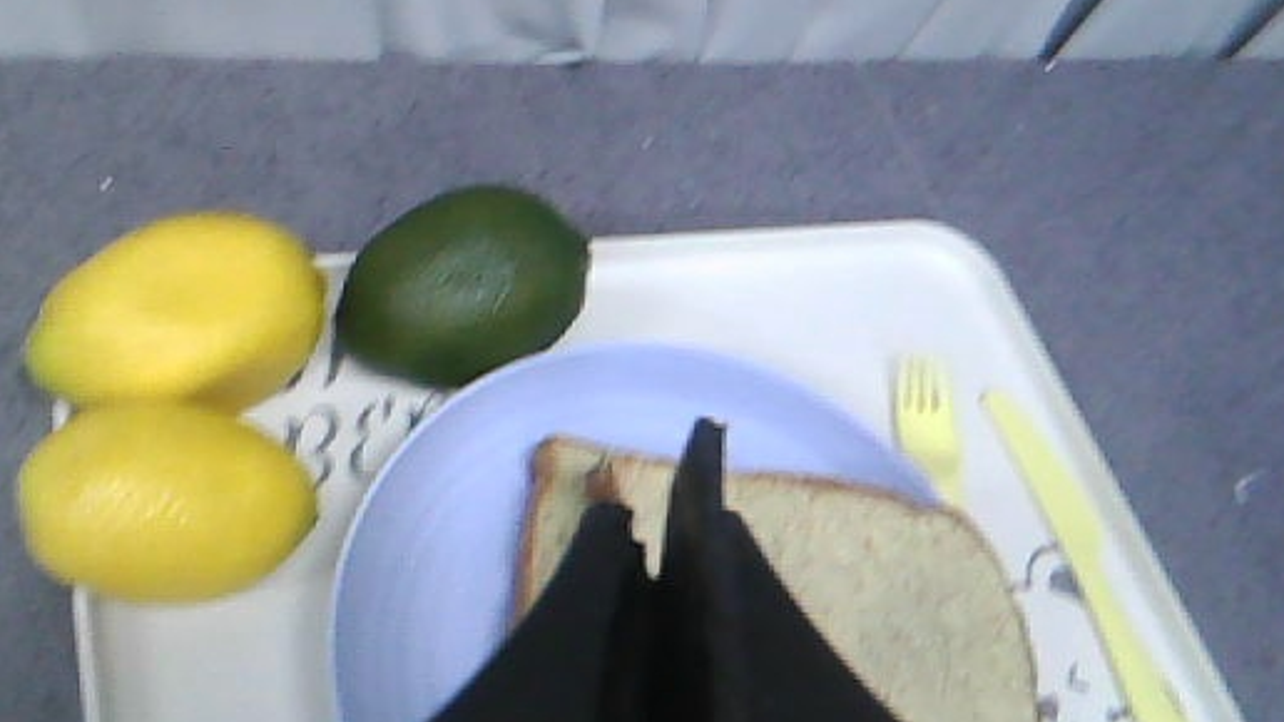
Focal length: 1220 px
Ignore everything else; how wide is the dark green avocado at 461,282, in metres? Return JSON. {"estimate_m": 0.058}
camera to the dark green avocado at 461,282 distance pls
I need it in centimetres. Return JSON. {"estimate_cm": 38.9}
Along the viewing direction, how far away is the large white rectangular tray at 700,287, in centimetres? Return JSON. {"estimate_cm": 49.4}
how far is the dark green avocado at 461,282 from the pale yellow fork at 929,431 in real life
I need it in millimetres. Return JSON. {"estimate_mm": 203}
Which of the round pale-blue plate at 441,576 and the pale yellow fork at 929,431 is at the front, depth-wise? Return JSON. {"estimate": "round pale-blue plate"}
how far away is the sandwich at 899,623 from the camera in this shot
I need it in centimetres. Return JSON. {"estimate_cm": 37.2}
